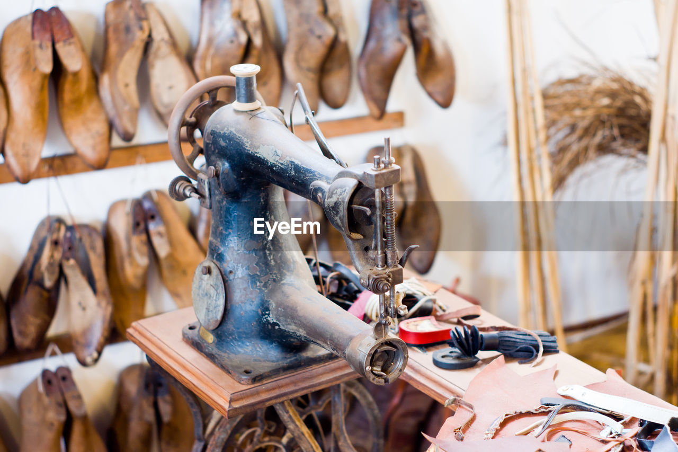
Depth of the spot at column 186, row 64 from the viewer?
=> Roughly 1.76 m.
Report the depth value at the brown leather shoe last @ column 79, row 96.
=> Roughly 1.71 m.
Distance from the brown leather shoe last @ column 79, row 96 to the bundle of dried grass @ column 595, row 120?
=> Roughly 0.94 m.
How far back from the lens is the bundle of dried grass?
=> Roughly 2.05 m.
